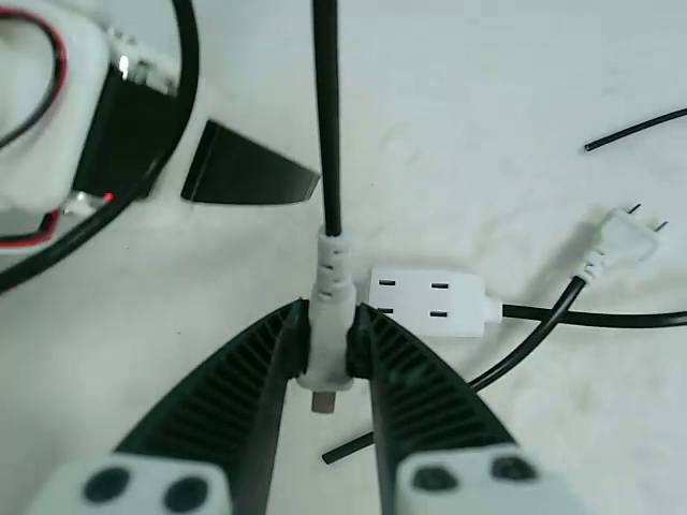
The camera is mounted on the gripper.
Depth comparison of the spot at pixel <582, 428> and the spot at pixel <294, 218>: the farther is the spot at pixel <294, 218>.
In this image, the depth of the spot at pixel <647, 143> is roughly 227 mm.
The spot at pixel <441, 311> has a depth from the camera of 200 mm.
